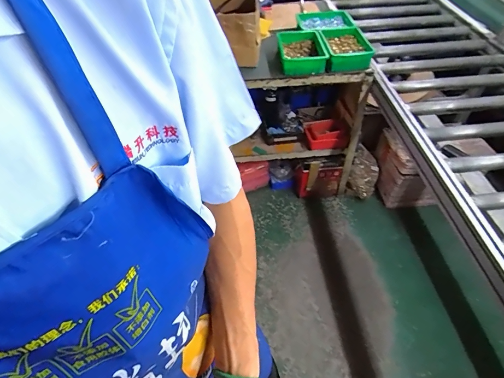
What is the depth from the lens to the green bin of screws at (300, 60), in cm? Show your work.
Edges: (278, 54), (328, 54)
True span parallel to the image plane ≈ 20.5 cm
Apparent span = 328 − 278 = 50 px
Focal length ≈ 320 px
Distance from the camera = focal length × true span / apparent span = 320 × 20.5 / 50 = 131.2 cm
